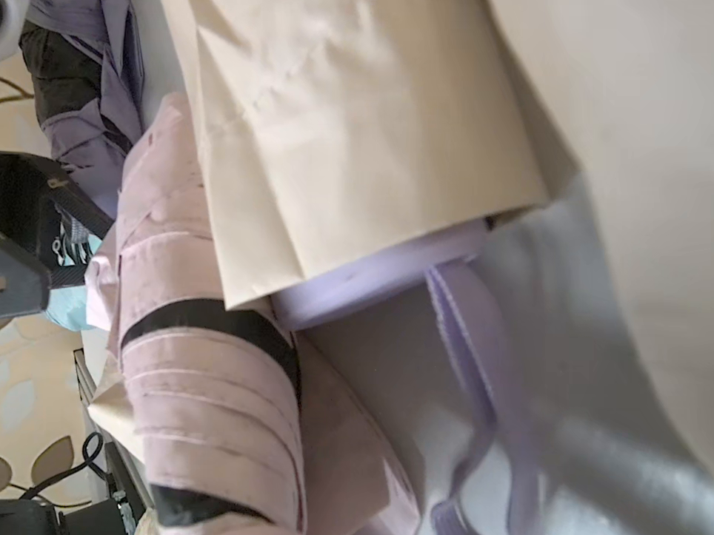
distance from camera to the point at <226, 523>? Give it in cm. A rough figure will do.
9 cm
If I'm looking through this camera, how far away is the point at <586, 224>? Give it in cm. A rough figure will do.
9 cm
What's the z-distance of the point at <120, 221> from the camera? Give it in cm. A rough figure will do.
13 cm
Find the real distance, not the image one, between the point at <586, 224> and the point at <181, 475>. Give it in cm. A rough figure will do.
8 cm
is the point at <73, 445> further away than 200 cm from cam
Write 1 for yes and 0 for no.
0
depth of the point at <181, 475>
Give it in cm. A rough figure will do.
9 cm
